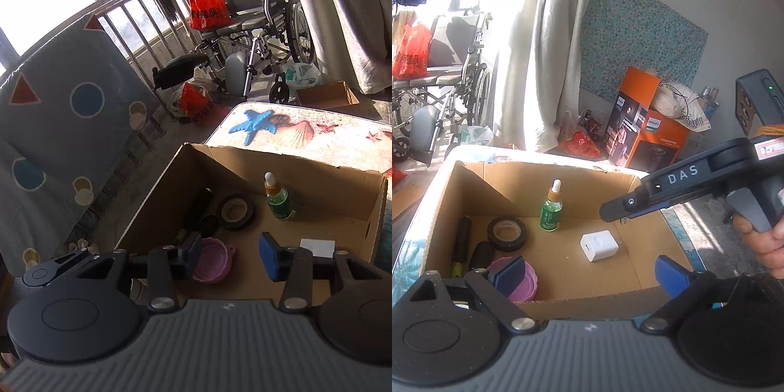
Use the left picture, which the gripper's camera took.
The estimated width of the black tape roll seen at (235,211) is 6.8 cm.
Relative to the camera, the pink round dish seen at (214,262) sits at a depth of 34.9 cm.
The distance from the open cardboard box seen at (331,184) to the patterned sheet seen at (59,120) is 133.6 cm.
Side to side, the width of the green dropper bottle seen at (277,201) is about 3.3 cm.
